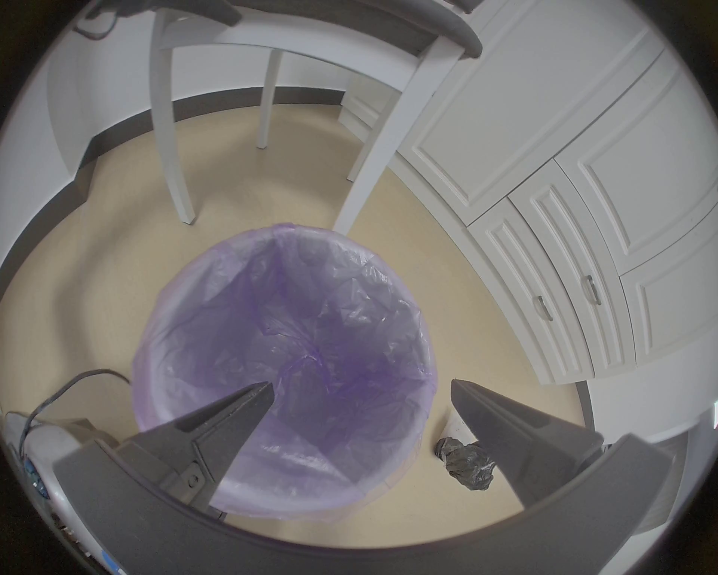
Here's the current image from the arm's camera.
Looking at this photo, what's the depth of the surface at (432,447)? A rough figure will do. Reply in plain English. It's roughly 0.36 m from the lens.
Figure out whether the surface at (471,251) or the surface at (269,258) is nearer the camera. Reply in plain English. The surface at (269,258) is closer to the camera.
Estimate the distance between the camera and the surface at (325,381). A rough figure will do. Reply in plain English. It's roughly 0.26 m from the lens.
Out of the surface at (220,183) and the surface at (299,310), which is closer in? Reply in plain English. The surface at (299,310).
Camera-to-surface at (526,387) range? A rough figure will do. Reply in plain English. 0.58 m or so.
